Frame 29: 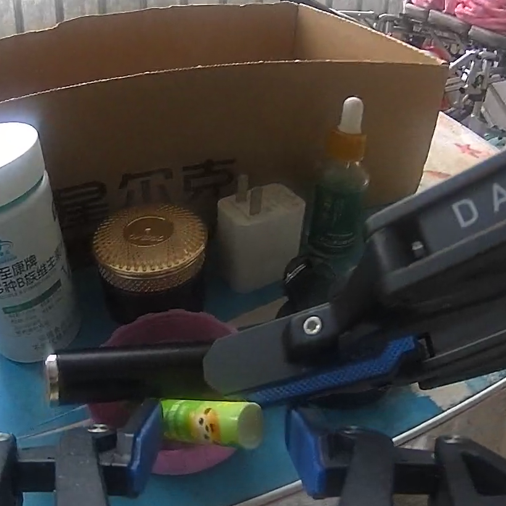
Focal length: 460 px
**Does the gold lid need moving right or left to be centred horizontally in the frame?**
right

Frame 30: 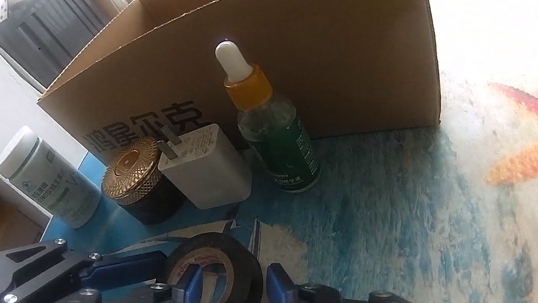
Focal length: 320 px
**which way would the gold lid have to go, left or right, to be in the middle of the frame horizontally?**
right

